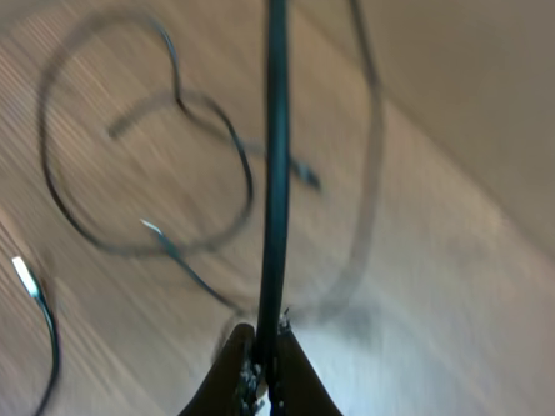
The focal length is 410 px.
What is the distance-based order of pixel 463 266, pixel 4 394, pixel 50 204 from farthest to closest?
pixel 463 266 > pixel 50 204 > pixel 4 394

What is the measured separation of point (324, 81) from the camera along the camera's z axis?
1.479 ft

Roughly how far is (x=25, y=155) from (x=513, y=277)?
50.2 centimetres

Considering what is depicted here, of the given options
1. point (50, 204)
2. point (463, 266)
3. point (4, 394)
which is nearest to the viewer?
point (4, 394)

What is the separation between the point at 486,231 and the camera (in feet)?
1.408

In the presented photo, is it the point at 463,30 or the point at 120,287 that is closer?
the point at 463,30

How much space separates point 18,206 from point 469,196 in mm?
452

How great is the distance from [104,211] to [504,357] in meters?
0.410

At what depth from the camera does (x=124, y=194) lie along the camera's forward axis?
38.8 cm

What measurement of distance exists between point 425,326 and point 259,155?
0.769ft

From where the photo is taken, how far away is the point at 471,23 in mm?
326

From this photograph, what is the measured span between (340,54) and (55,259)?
0.364 m

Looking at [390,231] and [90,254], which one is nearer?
[90,254]

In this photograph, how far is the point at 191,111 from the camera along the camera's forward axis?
16.53 inches

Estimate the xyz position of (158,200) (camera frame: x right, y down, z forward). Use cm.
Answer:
(-11.6, -0.7, 39.1)

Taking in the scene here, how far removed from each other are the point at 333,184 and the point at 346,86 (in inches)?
4.64

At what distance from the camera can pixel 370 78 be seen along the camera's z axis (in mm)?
450

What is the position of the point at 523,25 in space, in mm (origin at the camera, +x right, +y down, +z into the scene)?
(182, -135, 299)

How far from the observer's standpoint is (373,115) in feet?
1.468

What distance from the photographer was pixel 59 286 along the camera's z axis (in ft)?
1.175

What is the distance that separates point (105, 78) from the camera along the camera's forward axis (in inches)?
16.39

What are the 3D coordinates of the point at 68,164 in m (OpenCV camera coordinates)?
(-0.203, -0.043, 0.388)
